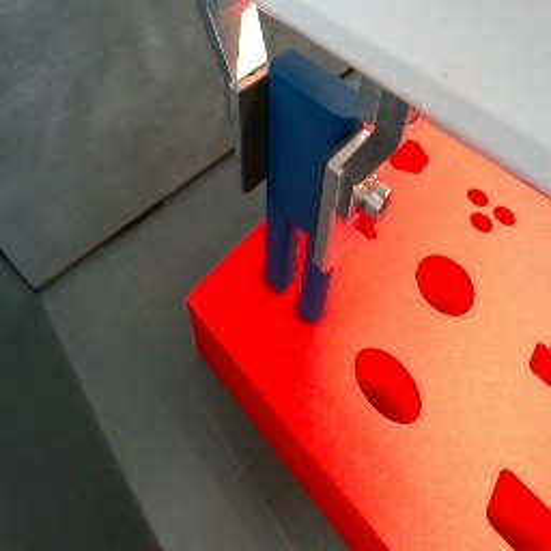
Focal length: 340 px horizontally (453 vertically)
* **farther from viewpoint pixel column 388, row 422 vs pixel column 156, row 435:** Pixel column 156, row 435
* **camera depth of pixel column 461, row 502:** 6 inches
* **pixel column 177, row 59 vs pixel column 388, row 500 nearer:** Pixel column 388, row 500
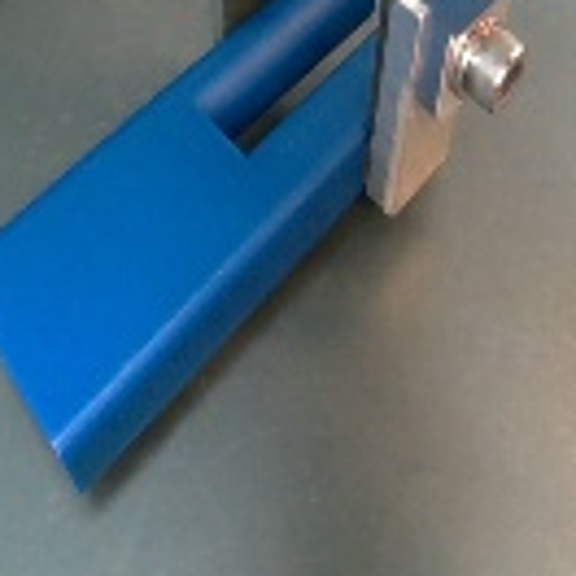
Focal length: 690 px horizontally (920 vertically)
* **farther from viewpoint pixel column 469, row 346 vs pixel column 565, row 111:** Pixel column 565, row 111
* **camera depth of pixel column 277, row 229:** 5 inches
* **pixel column 102, row 50 vs pixel column 259, row 303 nearer:** Pixel column 259, row 303
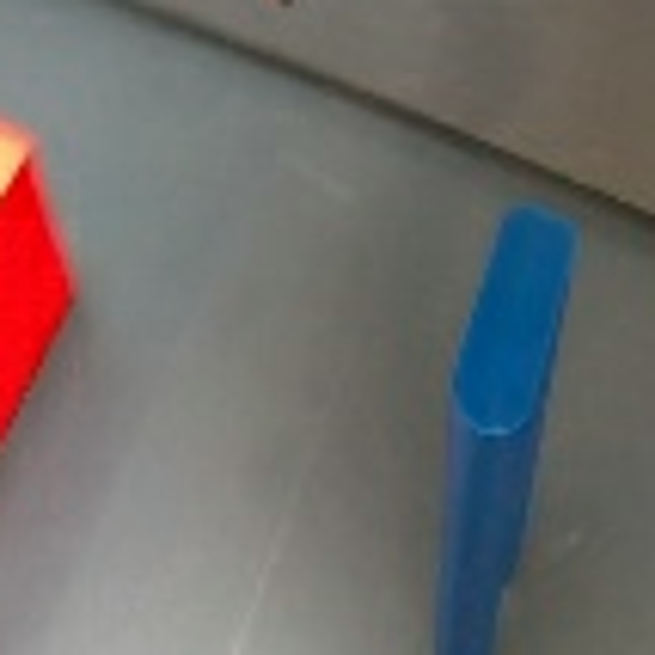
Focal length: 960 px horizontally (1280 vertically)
* **farther from viewpoint pixel column 315, row 119 vs pixel column 474, row 407:** Pixel column 315, row 119
* **camera depth of pixel column 364, row 345:** 11 inches
